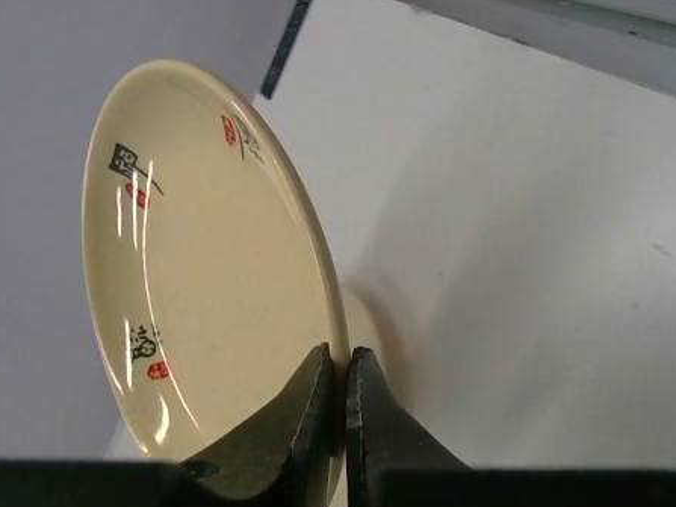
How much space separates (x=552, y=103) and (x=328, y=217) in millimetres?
184

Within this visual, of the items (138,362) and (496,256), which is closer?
(138,362)

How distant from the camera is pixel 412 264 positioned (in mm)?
335

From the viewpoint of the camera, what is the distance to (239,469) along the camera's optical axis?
7.3cm

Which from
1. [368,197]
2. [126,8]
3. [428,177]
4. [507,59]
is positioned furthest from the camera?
[126,8]

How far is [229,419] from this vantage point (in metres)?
0.21

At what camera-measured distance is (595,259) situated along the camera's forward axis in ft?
0.78

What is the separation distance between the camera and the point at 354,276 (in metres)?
0.38

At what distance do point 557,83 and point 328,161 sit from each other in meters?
0.19

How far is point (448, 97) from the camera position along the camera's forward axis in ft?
1.12

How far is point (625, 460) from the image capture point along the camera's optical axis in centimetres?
21.0

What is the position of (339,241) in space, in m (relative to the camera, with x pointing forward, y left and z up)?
(0.402, -0.001, 0.008)

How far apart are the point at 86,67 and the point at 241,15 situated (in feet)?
0.49

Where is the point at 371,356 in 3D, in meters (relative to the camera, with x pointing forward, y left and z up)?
(0.134, -0.008, -0.024)

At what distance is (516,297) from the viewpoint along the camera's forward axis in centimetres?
26.7

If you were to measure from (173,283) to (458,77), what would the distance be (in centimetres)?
20.4

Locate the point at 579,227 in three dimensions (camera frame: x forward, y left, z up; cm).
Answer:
(24.8, -10.3, 1.1)

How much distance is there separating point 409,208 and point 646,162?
5.63 inches

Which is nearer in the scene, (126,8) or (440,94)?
(440,94)

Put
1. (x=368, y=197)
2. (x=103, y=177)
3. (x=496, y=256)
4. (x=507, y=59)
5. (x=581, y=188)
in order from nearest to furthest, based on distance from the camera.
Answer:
(x=103, y=177) < (x=581, y=188) < (x=496, y=256) < (x=507, y=59) < (x=368, y=197)

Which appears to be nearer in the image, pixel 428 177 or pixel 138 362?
pixel 138 362

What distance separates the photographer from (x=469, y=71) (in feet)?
1.08

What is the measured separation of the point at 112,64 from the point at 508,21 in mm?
380
